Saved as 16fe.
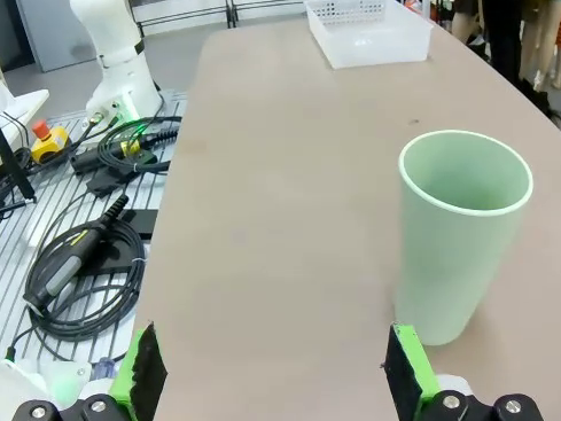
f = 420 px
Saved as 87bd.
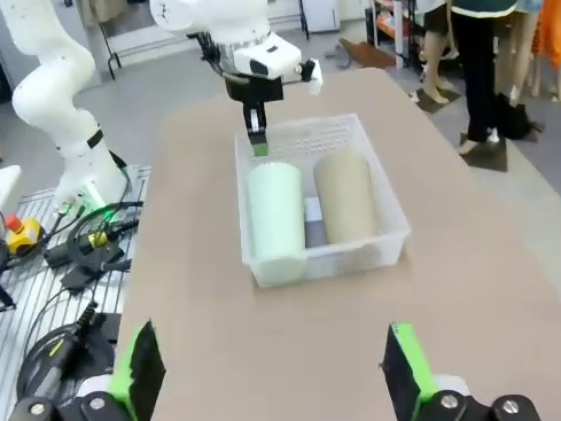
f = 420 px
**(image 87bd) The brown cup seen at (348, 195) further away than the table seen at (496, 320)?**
yes

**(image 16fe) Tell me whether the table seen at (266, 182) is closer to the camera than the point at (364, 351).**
no

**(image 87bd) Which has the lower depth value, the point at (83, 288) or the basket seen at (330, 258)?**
basket seen at (330, 258)

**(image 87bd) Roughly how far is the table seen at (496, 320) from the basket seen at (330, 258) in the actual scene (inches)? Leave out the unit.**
9.0

